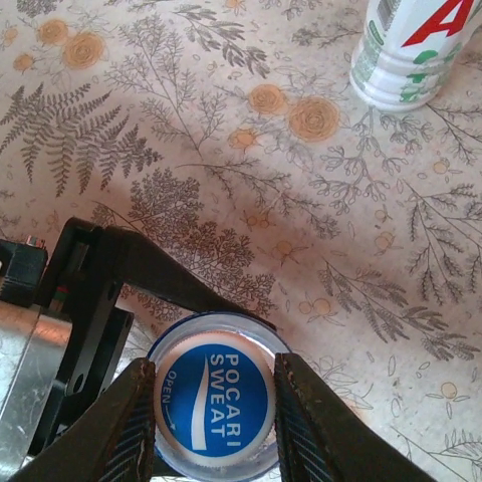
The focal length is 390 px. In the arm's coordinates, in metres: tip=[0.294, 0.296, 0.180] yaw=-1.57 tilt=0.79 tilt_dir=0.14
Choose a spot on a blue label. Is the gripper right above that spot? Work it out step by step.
Blue label: at (215, 391)
Spot straight below the gripper: (214, 375)
Gap right in the picture: about 0.001 m
Gap up in the picture: about -0.003 m
Picture right, in the arm's axes = (cos(yaw), sin(yaw)) = (cos(-1.57), sin(-1.57)) = (0.001, -1.000)
Picture up, in the arm's axes = (-sin(yaw), cos(yaw)) = (1.000, 0.001)
Move = gap right * picture right + gap up * picture up = 0.001 * (0.001, -1.000) + (-0.003) * (1.000, 0.001) = (-0.003, -0.001) m
Goal = tip + move = (0.294, 0.296) + (-0.003, -0.001) = (0.291, 0.295) m
Length of the move = sqrt((-0.003)^2 + (-0.001)^2) = 0.003 m
Lined up (within 0.02 m)? 0.003 < 0.02, so yes
